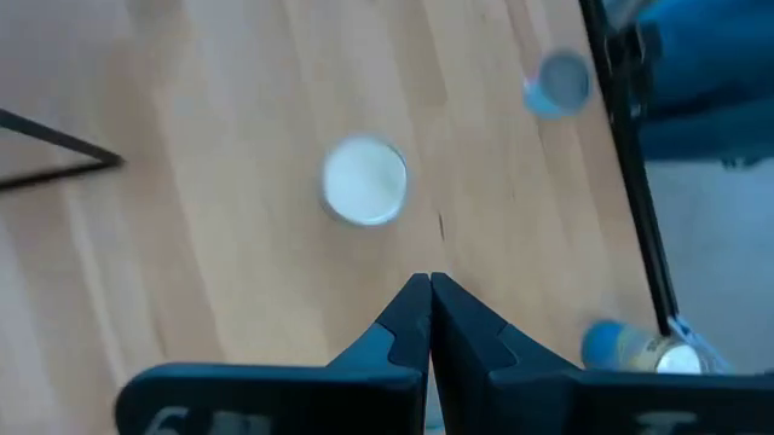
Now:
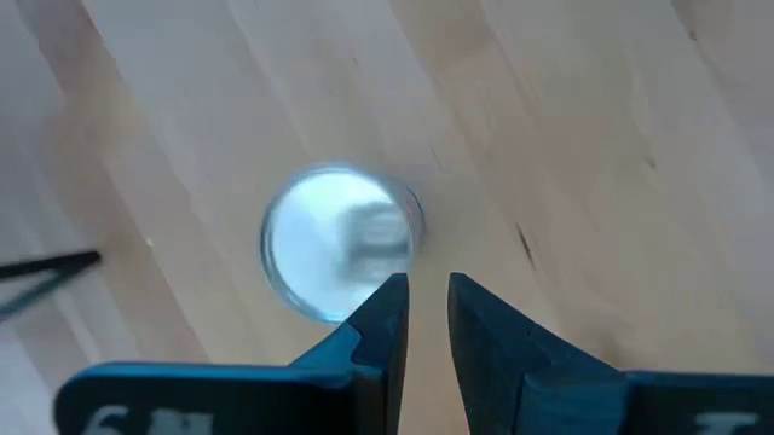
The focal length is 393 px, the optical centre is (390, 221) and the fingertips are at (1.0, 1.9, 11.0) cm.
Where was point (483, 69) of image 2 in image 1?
[439, 116]
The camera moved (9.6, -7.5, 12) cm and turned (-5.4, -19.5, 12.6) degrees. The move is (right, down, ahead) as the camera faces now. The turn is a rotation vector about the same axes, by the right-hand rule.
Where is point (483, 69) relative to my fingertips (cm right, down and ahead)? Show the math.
In image 1: (439, 116)
Lens distortion: small
Corrected for the turn = (439, 116) rotated by (5.4, 19.5, -12.6) degrees = (557, 37)
Disparity in x = 557 - 483 = 74 px
Pixels from centre = 557 - 390 = 167 px
Depth = (focal length * move right - pixels from centre * move ahead) / disparity = (393 * 9.6 - 167 * 12) / 74 = (3772.8 - 2004) / 74 = 1768.8 / 74 = 23.9 cm
Right of the camera = (x - centre x) * depth / focal length = (483 - 390) * 23.9 / 393 = 5.7 cm
Down from the camera = (y - centre y) * depth / focal length = (69 - 221) * 23.9 / 393 = -9.2 cm
Offset = (right, down, depth) - fingertips = (5.7, -9.2, 23.9) - (1.0, 1.9, 11.0) = (4.7, -11.1, 12.9) cm
Between the fingers? no
